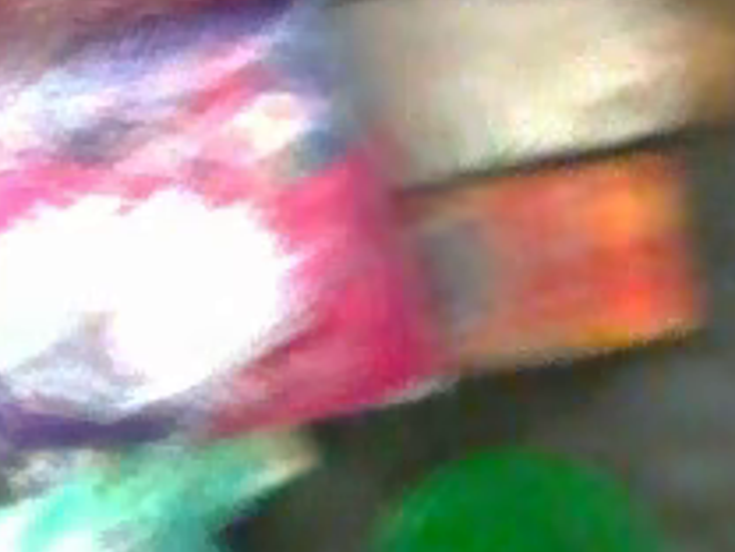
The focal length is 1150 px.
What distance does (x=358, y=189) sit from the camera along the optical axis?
0.274 meters

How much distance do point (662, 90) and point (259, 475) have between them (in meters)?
0.157

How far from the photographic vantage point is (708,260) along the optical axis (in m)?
0.358

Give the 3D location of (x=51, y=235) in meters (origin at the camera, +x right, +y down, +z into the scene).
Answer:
(-0.075, -0.010, 0.266)

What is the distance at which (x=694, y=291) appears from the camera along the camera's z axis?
1.171 feet

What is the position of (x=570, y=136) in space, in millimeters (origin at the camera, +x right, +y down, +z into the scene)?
(57, -40, 328)

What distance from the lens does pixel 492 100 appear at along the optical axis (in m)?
0.326

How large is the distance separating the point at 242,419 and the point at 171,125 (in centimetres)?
7.8

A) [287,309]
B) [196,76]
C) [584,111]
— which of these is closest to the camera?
[196,76]

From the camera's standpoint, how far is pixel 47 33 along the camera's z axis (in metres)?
0.259

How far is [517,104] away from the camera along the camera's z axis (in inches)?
12.81

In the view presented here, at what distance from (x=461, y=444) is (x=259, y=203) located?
0.401 ft

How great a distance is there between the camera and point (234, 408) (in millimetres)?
285

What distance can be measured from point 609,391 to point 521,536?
9.9 cm

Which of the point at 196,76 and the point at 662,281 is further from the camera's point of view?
the point at 662,281

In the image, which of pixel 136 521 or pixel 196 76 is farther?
pixel 136 521

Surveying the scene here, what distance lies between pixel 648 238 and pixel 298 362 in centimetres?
11.8

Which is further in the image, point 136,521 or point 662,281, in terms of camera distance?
point 662,281

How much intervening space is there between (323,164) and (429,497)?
81 mm

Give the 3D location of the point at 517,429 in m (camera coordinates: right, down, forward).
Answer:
(0.045, 0.046, 0.352)

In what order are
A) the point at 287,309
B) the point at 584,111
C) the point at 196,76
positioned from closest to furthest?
the point at 196,76 < the point at 287,309 < the point at 584,111

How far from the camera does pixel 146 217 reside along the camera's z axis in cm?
26.5

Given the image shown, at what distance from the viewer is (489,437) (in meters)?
0.352
